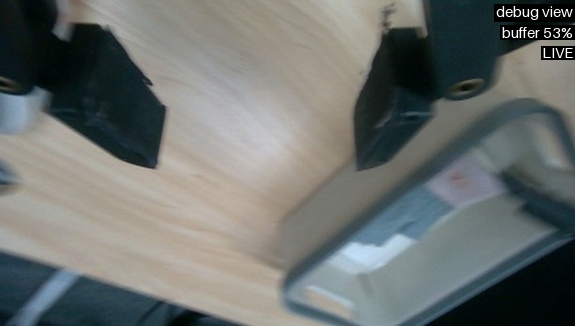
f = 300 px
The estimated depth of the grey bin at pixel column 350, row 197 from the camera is 26.4 centimeters.
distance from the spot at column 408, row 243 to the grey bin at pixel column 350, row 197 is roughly 18.0 centimeters
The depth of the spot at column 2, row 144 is 23.7 centimeters.
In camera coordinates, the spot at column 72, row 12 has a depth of 19.5 centimeters.
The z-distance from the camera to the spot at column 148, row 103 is 8.6 centimeters.
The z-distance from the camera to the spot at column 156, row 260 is 34.0 centimeters.
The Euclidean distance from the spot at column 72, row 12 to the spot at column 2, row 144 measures 12.9 centimeters.
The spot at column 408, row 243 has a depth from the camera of 38.9 centimeters.
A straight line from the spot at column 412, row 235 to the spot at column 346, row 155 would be 13.3 centimeters long.
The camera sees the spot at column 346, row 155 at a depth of 29.8 centimeters.
